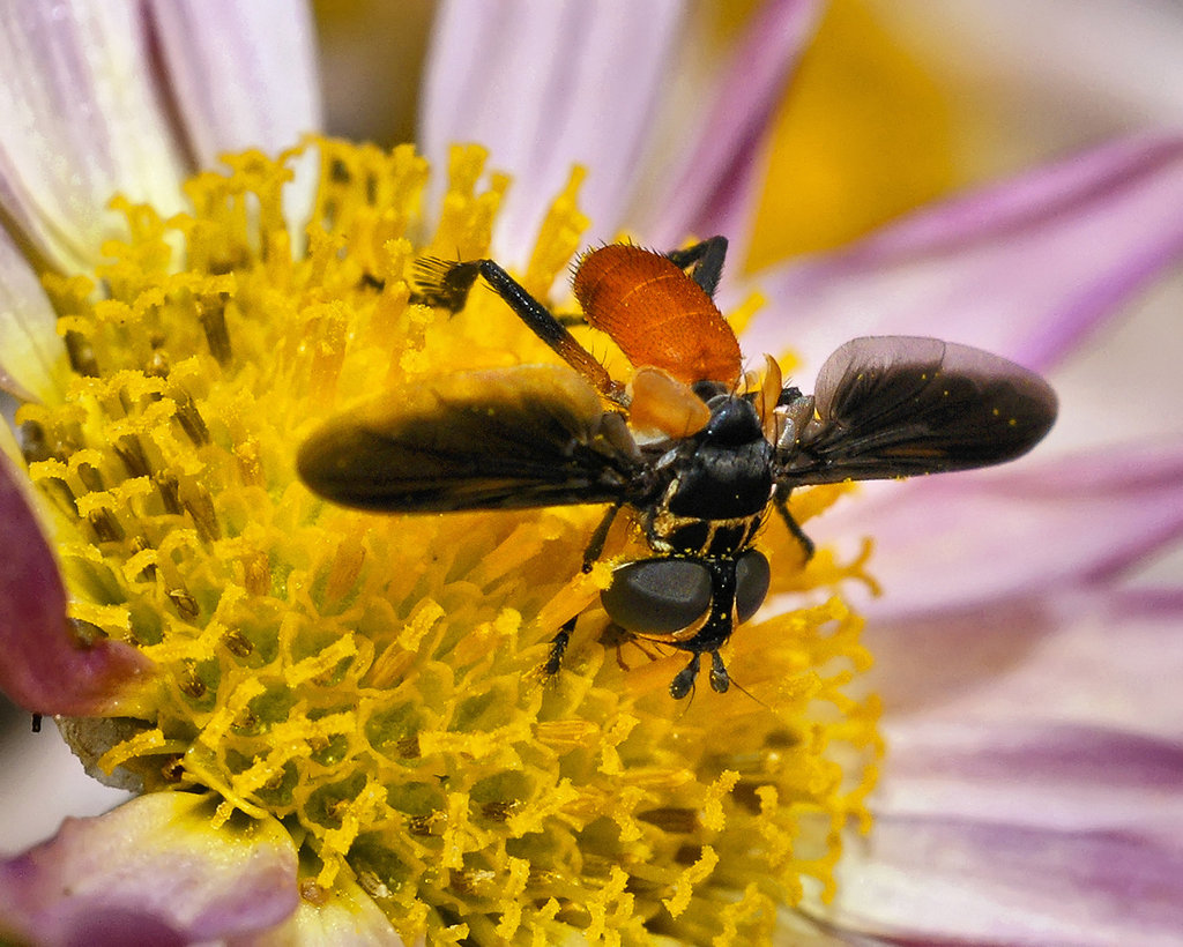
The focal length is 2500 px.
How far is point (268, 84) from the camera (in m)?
0.070
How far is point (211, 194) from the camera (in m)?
0.064
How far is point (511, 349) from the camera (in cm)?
6.1
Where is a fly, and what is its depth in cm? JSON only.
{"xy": [670, 438], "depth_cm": 5.3}
